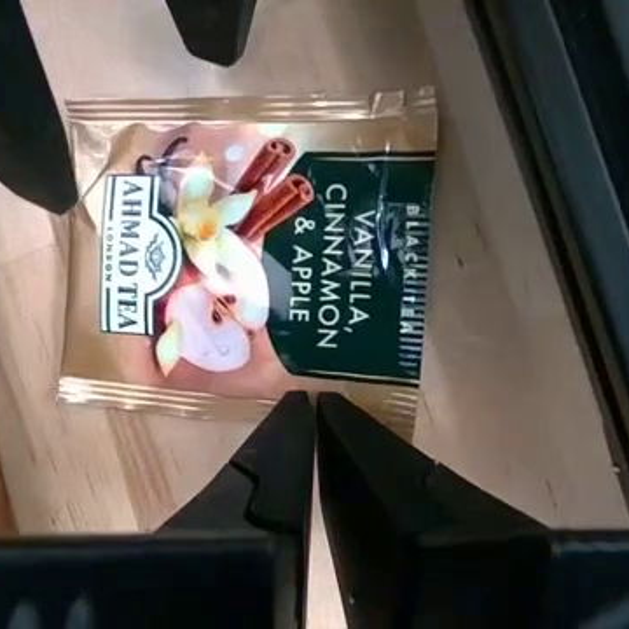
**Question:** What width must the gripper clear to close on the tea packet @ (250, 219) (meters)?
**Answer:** 0.073 m.

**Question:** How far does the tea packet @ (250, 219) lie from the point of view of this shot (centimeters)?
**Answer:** 10.9 cm.

